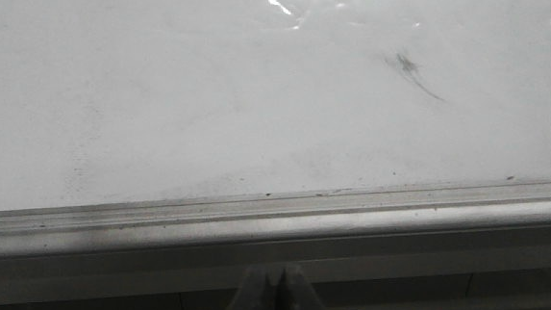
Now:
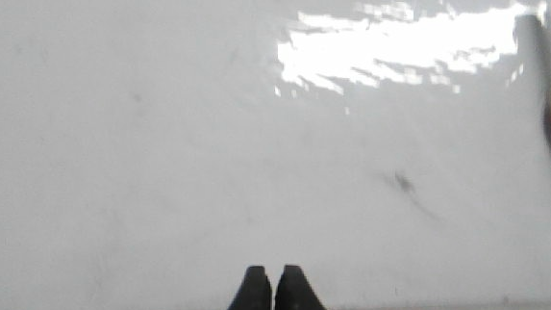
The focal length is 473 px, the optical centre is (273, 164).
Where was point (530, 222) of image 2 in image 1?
[539, 100]
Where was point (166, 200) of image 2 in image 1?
[147, 83]
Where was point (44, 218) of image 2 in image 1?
[15, 103]
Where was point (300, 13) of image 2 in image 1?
out of view
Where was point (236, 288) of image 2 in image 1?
[225, 174]
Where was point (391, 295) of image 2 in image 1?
[390, 178]
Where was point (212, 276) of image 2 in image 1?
[200, 163]
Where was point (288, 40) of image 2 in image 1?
out of view
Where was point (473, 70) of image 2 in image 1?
out of view
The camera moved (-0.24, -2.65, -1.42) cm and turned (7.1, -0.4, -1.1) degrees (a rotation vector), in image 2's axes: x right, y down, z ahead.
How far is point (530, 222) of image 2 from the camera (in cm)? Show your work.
In image 1: (539, 100)
Lens distortion: small
With the camera's turn undone = (539, 100) rotated by (-7.1, 0.4, 1.1) degrees = (542, 164)
Disparity in y = 164 - 222 = -58 px
Pixels from centre = 164 - 164 = 0 px
Depth = (focal length * move down - pixels from centre * move ahead) / disparity = (473 * (-2.65) - 0 * (-1.42)) / (-58) = (-1253.45 - 0) / (-58) = -1253.45 / (-58) = 21.6 cm
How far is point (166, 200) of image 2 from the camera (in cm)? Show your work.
In image 1: (147, 83)
Lens distortion: small
With the camera's turn undone = (147, 83) rotated by (-7.1, 0.4, 1.1) degrees = (153, 140)
Disparity in y = 140 - 200 = -60 px
Pixels from centre = 140 - 164 = -24 px
Depth = (focal length * move down - pixels from centre * move ahead) / disparity = (473 * (-2.65) - (-24) * (-1.42)) / (-60) = (-1253.45 - 34.08) / (-60) = -1287.53 / (-60) = 21.5 cm
